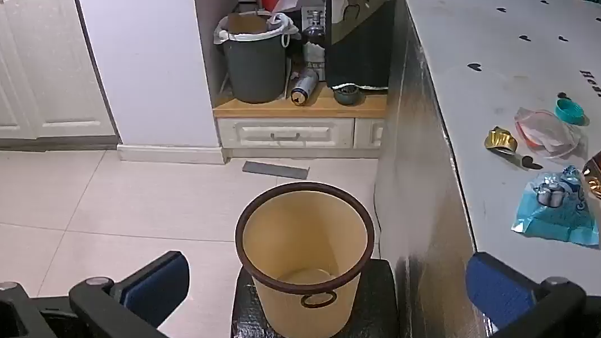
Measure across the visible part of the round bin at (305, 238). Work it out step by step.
True span ~ 22.3 cm
Edge pixels: (236, 236), (359, 279)
Span in the image = sqrt((359 - 236)**2 + (279 - 236)**2) = 130 px
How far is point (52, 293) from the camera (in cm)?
110.2
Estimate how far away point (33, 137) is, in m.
1.540
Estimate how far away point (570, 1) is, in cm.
103.3
